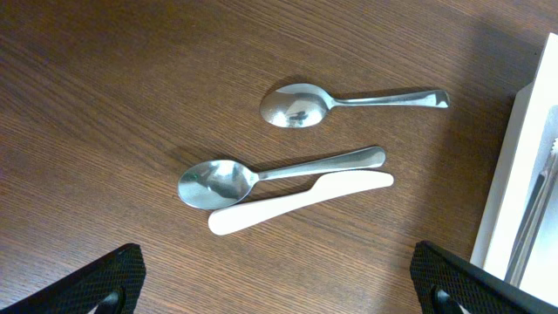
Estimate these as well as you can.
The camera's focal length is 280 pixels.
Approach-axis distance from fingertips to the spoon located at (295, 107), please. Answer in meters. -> 0.188 meters.
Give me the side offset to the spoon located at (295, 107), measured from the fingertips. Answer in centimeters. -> Right 1.4 centimeters.
